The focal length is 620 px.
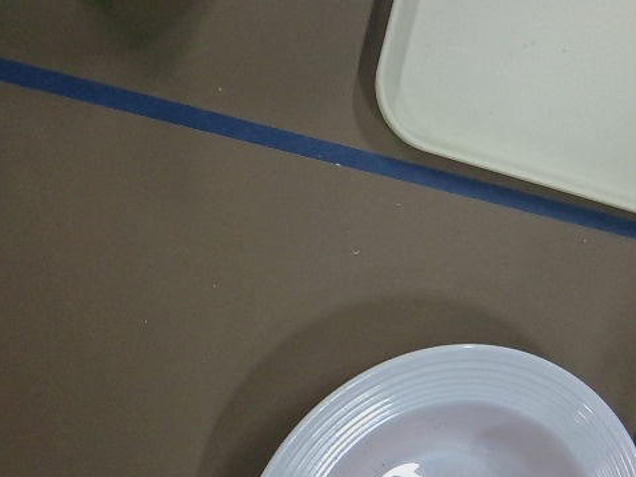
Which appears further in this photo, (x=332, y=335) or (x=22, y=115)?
(x=332, y=335)

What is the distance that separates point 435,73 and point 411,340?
0.457ft

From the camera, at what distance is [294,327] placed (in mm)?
312

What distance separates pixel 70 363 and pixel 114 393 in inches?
0.99

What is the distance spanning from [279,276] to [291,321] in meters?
0.024

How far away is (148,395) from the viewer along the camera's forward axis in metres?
0.298

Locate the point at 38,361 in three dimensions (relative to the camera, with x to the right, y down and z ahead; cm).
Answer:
(-13.1, 5.8, 28.8)

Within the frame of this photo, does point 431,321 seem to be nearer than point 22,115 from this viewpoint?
No

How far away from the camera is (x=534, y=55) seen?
0.332m

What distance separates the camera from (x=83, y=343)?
29.2cm

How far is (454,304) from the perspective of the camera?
330mm

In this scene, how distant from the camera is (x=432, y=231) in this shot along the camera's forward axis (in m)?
0.326

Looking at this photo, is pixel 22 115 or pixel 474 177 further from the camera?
pixel 474 177

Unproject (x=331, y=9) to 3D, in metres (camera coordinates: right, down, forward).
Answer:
(0.007, -0.114, 0.312)

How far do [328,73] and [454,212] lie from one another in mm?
97

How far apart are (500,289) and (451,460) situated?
0.095 meters

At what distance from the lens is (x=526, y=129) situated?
33.3 cm

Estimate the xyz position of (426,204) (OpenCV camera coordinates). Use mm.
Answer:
(57, -18, 325)

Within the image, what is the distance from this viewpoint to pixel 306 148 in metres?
0.311

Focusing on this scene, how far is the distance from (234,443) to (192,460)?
0.021 metres

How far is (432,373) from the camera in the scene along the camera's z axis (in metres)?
0.292
